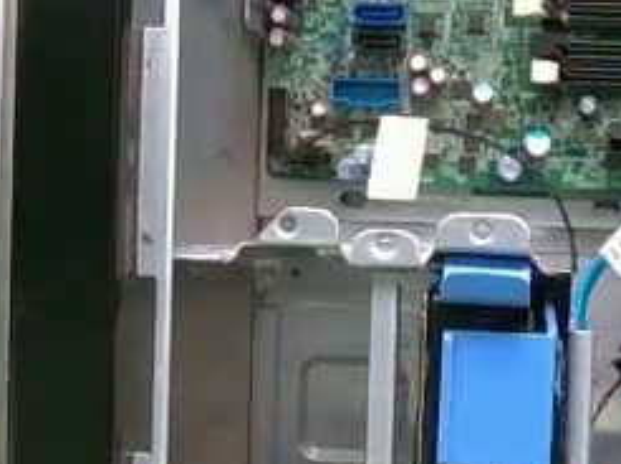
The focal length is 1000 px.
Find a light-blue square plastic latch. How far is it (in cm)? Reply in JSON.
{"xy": [496, 377], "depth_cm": 18.5}
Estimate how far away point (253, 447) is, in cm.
34.4
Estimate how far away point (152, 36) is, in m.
0.177
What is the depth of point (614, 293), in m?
0.331
